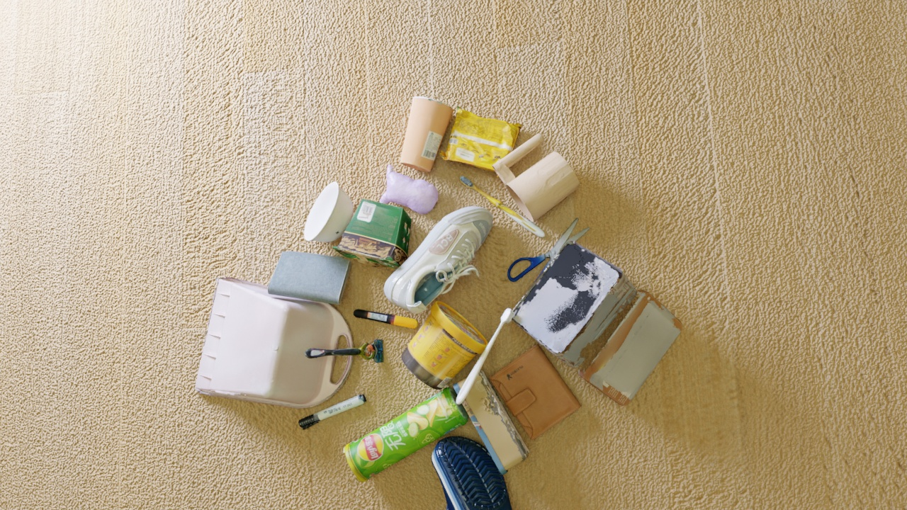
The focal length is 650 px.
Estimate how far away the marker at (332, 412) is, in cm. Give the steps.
Edges: (299, 425), (365, 397)
Real size across the line of sight: about 13.1 cm
Apparent size = sqrt((365 - 299)^2 + (425 - 397)^2) = 72 px
Distance = focal length * real size / apparent size = 650 * 13.1 / 72 = 118.3 cm
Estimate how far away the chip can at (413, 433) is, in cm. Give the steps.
Edges: (351, 469), (462, 406)
Real size across the line of sight: about 22.2 cm
Apparent size = sqrt((462 - 351)^2 + (469 - 406)^2) = 128 px
Distance = focal length * real size / apparent size = 650 * 22.2 / 128 = 112.7 cm
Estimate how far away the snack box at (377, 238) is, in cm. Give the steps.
Edges: (343, 233), (408, 249)
Real size across the line of sight: about 12.0 cm
Apparent size = sqrt((408 - 343)^2 + (249 - 233)^2) = 67 px
Distance = focal length * real size / apparent size = 650 * 12.0 / 67 = 116.4 cm
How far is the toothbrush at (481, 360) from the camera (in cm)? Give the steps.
Edges: (511, 308), (456, 403)
Real size across the line of sight: about 18.2 cm
Apparent size = sqrt((511 - 456)^2 + (403 - 308)^2) = 110 px
Distance = focal length * real size / apparent size = 650 * 18.2 / 110 = 107.5 cm
